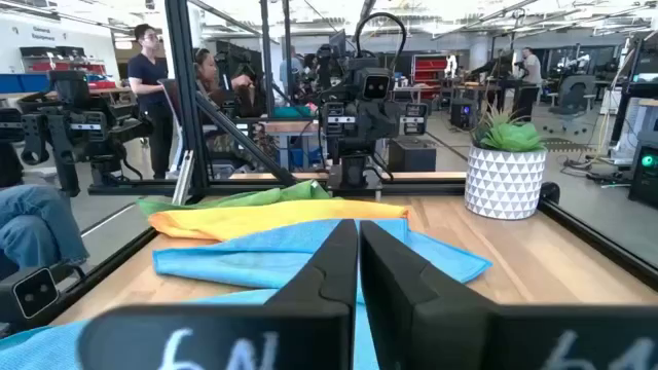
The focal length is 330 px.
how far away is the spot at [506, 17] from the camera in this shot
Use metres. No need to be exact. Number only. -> 4.33
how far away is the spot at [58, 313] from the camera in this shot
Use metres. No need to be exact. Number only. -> 0.39
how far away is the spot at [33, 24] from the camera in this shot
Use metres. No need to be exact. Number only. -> 3.79
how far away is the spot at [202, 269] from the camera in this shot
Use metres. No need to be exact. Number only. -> 0.45
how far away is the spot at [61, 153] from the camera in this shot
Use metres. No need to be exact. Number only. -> 0.75
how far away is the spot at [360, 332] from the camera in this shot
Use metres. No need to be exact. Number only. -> 0.35
